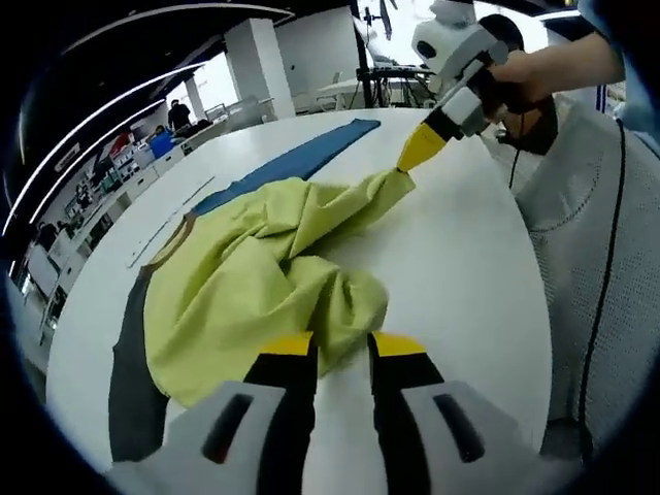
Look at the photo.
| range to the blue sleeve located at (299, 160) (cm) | 37 |
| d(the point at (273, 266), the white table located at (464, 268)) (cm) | 15 |
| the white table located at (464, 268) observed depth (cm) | 15 |
